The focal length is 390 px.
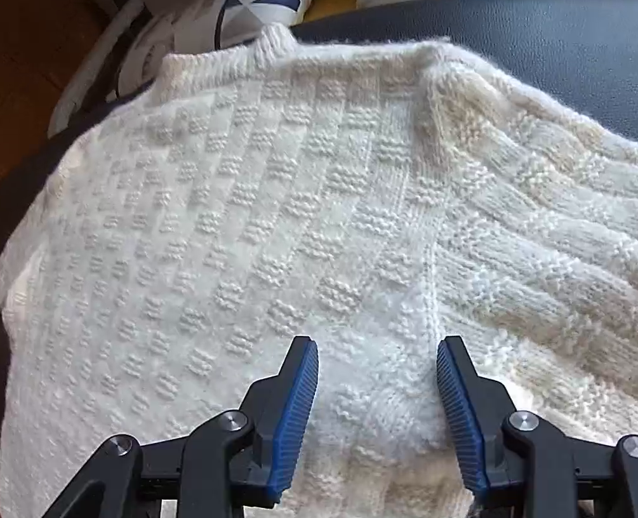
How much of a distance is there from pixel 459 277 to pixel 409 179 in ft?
0.166

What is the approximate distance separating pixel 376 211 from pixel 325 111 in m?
0.071

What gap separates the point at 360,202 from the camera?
0.553 ft

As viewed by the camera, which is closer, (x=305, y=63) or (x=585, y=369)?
(x=585, y=369)

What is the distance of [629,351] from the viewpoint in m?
0.089

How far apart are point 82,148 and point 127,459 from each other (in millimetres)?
378

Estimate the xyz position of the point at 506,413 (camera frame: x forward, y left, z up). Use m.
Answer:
(0.078, -0.042, -0.036)

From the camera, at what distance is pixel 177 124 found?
0.261 meters

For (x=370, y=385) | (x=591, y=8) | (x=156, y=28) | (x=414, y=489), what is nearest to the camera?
(x=414, y=489)

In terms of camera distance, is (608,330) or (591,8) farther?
(591,8)

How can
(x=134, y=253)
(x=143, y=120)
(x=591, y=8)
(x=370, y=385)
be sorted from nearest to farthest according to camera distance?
1. (x=370, y=385)
2. (x=591, y=8)
3. (x=134, y=253)
4. (x=143, y=120)

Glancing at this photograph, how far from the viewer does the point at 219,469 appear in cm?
6.7

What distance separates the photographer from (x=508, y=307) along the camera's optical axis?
11.7cm

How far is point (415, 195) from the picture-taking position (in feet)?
0.512

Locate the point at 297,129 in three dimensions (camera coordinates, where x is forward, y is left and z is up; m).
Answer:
(0.204, 0.013, 0.069)

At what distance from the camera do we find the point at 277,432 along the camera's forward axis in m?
0.079

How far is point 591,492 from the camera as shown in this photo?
2.24 inches

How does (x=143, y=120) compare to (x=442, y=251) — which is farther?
(x=143, y=120)

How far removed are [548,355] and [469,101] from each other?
0.355 feet

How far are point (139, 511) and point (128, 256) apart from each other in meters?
0.205

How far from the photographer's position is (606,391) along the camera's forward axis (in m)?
0.092

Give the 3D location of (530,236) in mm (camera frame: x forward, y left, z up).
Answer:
(123, -74, 8)

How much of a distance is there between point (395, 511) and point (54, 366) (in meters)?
0.264
